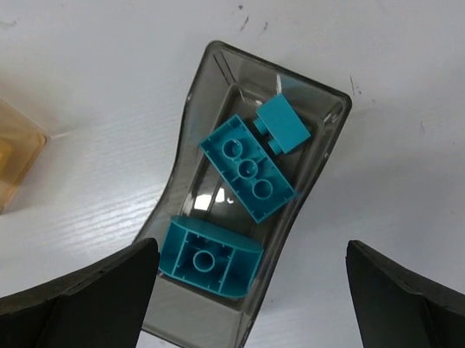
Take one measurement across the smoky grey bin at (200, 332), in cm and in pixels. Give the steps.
Actual size ≈ 15.8 cm
Opposite edges: (168, 341), (282, 67)
Size in pixels = sqrt((282 - 168)^2 + (341 - 67)^2) = 297 px
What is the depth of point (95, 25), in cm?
23.6
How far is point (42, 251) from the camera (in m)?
0.252
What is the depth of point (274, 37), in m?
0.231
